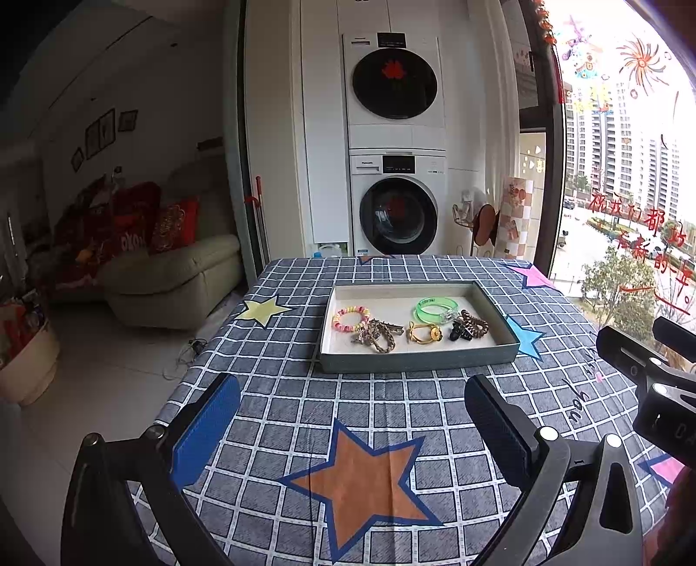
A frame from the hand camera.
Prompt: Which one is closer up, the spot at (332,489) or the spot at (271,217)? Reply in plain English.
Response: The spot at (332,489) is closer.

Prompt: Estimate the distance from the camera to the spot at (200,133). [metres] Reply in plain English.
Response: About 1.75 m.

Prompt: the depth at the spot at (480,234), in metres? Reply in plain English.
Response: 1.37 m or so.

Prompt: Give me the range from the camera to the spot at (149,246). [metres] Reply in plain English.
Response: The depth is 1.48 m.

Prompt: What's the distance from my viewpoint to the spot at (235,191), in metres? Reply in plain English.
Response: About 1.30 m from the camera.

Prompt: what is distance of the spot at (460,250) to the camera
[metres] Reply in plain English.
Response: Roughly 1.68 m from the viewpoint.

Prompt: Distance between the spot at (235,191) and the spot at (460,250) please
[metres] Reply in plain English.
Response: Somewhere around 1.45 m.

